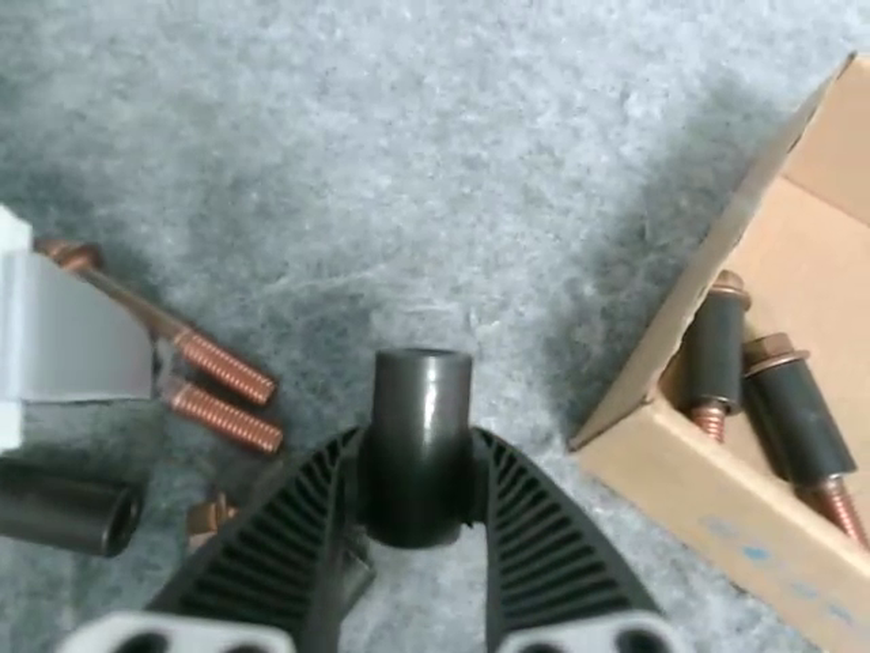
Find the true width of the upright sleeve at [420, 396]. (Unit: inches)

Roughly 0.9 inches.

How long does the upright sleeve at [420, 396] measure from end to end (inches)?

Roughly 1.5 inches.

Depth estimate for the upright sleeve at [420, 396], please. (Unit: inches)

Roughly 4.7 inches.

